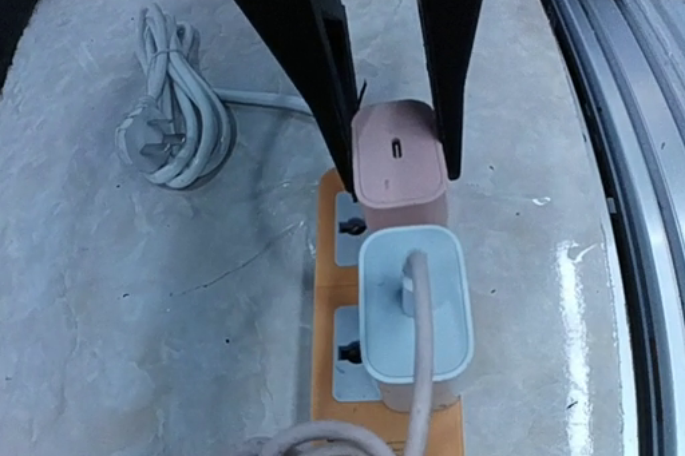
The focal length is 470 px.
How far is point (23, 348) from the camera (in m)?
0.22
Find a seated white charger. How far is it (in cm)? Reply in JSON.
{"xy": [387, 330], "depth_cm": 11.2}
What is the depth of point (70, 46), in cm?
38.9
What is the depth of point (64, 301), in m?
0.23
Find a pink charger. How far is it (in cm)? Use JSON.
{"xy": [399, 159], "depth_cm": 13.6}
